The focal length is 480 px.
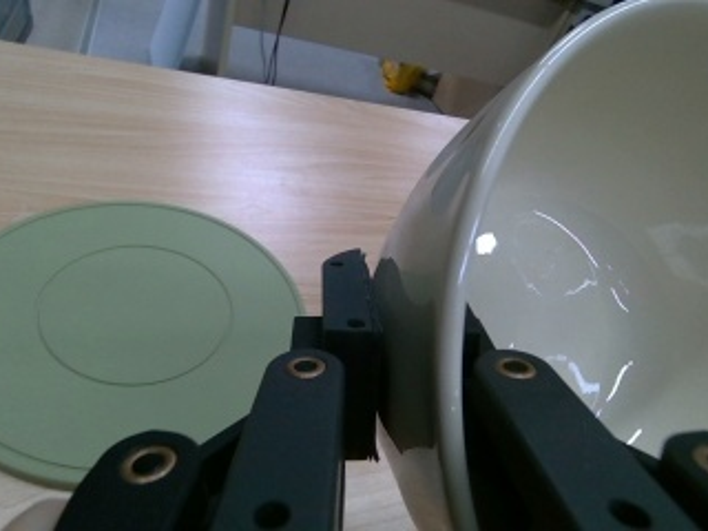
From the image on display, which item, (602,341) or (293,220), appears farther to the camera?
(293,220)

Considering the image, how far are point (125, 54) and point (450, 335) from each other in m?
2.055

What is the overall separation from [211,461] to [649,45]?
12.2 centimetres

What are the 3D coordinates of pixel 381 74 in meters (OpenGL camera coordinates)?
(0.143, 1.002, -2.517)

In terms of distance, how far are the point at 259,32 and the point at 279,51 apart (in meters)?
0.790

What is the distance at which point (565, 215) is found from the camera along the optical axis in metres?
0.161

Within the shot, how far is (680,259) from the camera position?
16.5 cm

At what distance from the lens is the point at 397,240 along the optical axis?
0.317 ft

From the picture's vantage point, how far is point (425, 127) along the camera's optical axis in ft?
1.602

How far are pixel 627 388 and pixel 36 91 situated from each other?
1.250 feet

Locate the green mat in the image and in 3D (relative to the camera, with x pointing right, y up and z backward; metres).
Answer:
(107, 332), at (-0.106, -0.029, -0.203)

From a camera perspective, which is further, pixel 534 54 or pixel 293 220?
pixel 534 54

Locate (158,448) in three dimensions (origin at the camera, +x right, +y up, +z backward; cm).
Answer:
(-2.5, -2.3, -6.0)

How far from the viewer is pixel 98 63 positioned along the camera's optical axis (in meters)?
0.373

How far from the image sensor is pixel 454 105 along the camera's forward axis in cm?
232.8

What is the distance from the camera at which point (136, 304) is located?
8.60 inches

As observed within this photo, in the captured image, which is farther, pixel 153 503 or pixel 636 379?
pixel 636 379

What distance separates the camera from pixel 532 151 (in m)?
0.142
